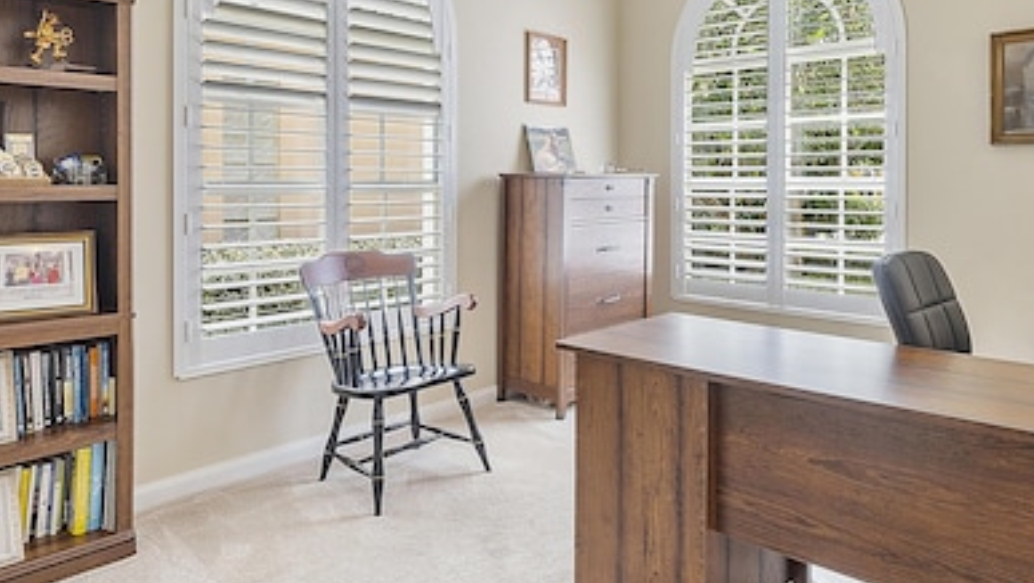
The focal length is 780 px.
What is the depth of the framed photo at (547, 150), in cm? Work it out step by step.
Endpoints: (526, 150), (573, 150)
Physical size ≈ 26.6 cm
Apparent size = 573 − 526 = 47 px
Depth = focal length × physical size / apparent size = 780 × 26.6 / 47 = 441.4 cm
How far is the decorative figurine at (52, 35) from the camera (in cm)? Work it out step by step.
Endpoints: (49, 9), (49, 68)
Physical size ≈ 18.4 cm
Apparent size = 68 − 9 = 59 px
Depth = focal length × physical size / apparent size = 780 × 18.4 / 59 = 243.3 cm
